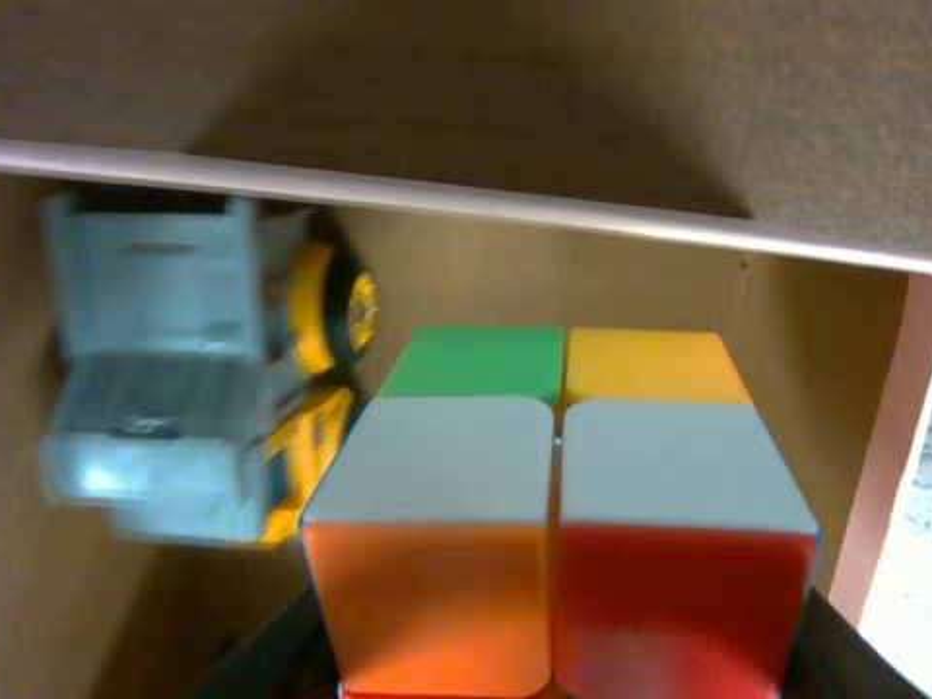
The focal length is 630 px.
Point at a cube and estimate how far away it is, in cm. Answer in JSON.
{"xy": [688, 531], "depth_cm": 6.0}
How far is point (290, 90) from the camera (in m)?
0.191
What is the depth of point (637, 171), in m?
0.194
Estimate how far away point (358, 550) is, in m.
0.062
